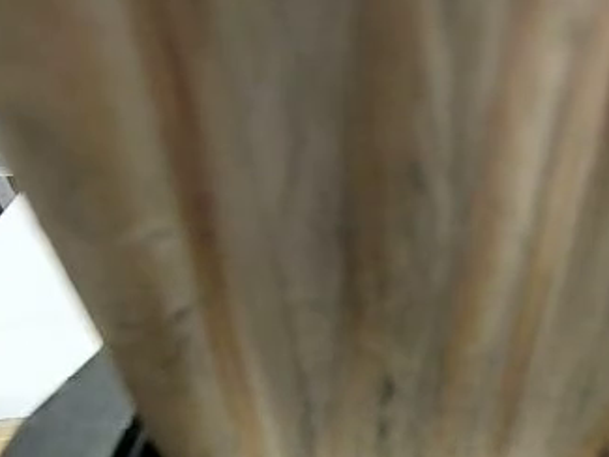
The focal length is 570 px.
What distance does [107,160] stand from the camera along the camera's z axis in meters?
0.063

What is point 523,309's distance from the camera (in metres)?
0.061

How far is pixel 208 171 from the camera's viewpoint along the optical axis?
2.44 inches

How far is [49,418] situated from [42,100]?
37 mm

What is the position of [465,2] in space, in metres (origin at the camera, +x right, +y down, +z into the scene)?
(0.017, -0.025, 0.060)

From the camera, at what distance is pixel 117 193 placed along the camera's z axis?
0.212 ft

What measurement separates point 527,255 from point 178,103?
0.040 m

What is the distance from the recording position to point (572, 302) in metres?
0.060

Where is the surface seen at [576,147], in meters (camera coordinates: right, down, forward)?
(0.028, -0.008, 0.055)

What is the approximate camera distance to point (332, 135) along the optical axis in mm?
59

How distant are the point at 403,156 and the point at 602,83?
0.021 metres

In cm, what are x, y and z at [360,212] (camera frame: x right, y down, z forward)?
(0.6, -0.2, 6.1)

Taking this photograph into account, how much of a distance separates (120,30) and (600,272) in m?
0.056

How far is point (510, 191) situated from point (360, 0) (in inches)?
0.96

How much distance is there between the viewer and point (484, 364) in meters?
0.063

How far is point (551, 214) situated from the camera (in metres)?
0.057

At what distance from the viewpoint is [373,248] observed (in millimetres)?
62
